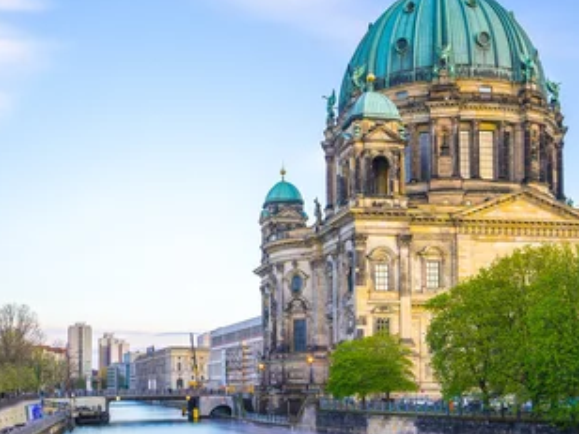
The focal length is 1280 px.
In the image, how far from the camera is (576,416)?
7363 centimetres

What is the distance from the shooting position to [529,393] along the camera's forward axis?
79458 millimetres

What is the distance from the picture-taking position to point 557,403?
75.8 metres

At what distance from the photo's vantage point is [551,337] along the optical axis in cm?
7602
